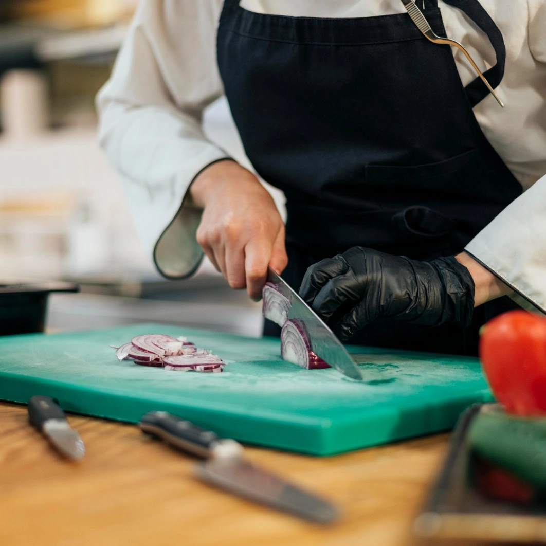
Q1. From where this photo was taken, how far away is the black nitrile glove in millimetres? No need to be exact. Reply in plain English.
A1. Roughly 1127 millimetres from the viewpoint.

